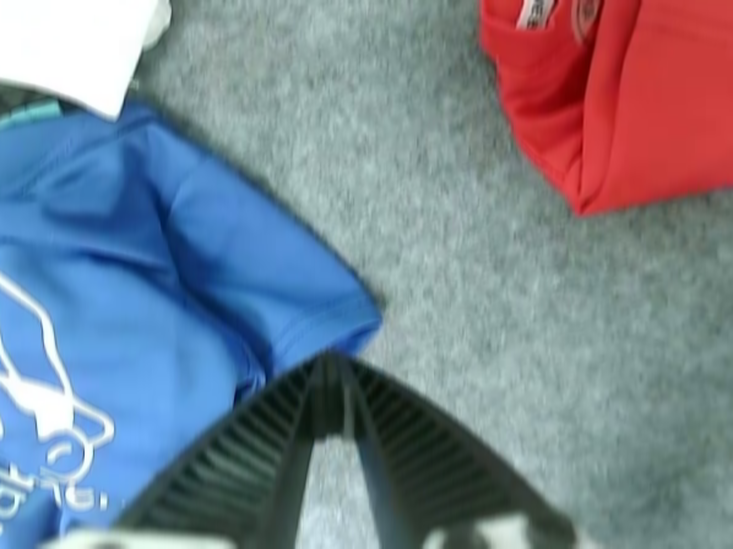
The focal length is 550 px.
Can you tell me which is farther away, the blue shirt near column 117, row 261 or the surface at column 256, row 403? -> the blue shirt near column 117, row 261
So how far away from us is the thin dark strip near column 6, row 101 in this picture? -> 21.8cm
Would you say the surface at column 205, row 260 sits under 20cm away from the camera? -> no
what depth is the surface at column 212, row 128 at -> 23.5cm
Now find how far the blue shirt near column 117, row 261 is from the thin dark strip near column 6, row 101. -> 7.8cm
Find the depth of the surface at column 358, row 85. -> 22.5cm
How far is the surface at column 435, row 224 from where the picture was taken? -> 23.3cm
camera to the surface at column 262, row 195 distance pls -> 23.2cm
